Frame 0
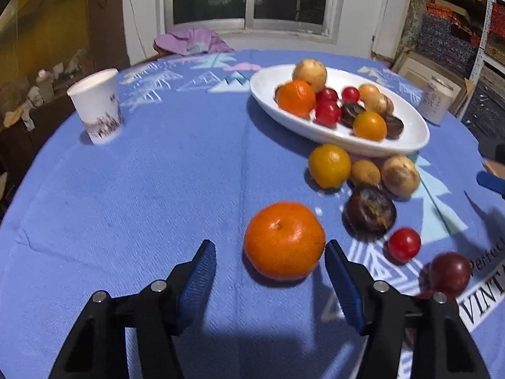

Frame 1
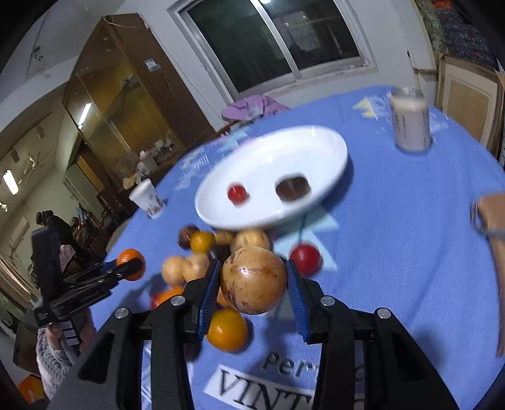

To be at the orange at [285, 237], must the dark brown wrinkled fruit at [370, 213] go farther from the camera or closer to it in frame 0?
closer
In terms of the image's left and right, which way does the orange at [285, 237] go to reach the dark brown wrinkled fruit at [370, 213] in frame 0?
right
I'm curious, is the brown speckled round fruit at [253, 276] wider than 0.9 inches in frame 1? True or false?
true
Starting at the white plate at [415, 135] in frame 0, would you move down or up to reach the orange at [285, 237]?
down
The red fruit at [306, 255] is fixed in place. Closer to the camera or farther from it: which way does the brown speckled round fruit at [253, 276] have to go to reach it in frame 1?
farther
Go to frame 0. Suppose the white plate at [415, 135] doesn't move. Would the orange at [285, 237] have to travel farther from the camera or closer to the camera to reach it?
farther
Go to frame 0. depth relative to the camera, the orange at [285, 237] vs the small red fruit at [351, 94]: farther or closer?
closer
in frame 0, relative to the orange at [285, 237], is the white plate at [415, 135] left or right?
right
